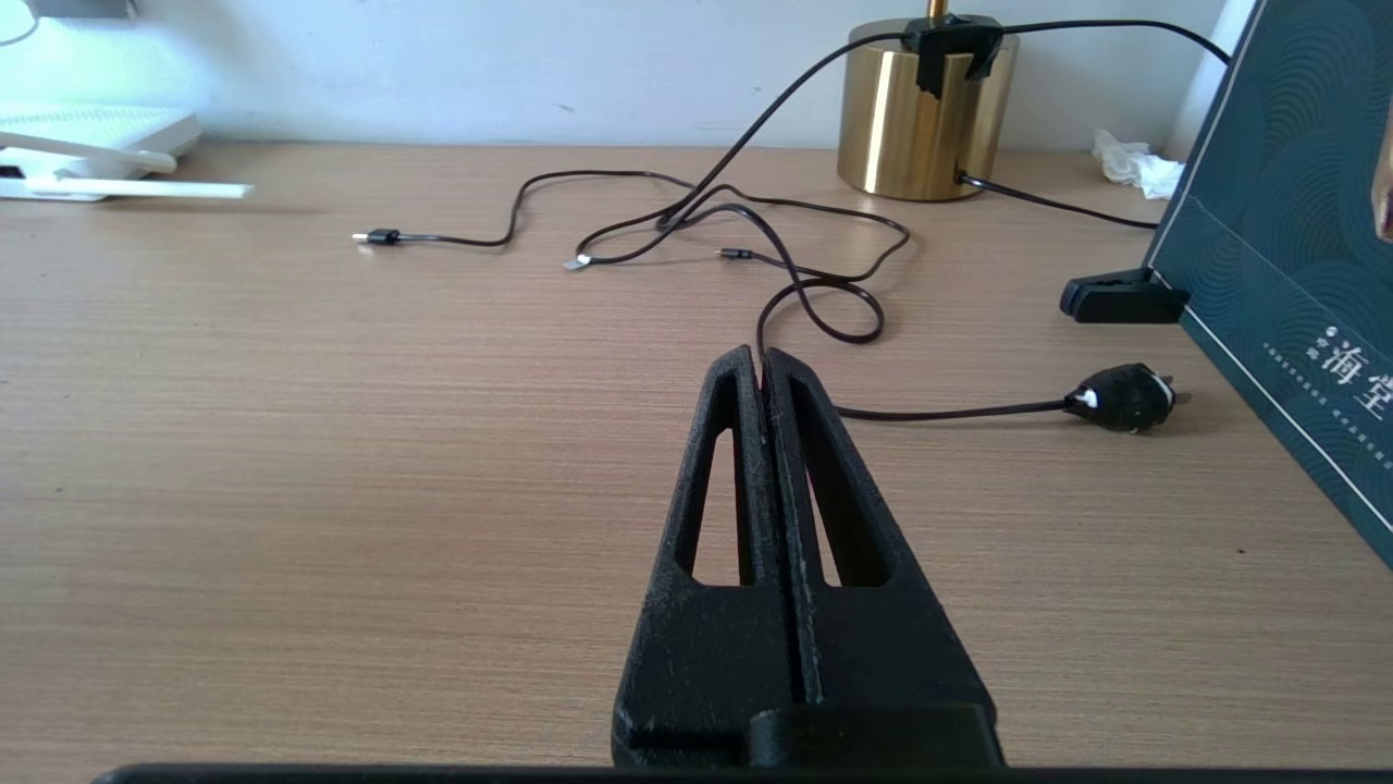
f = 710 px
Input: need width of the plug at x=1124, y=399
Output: 4.2 cm.
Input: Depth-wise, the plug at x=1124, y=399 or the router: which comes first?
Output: The plug.
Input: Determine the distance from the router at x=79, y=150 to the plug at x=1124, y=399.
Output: 69.6 cm.
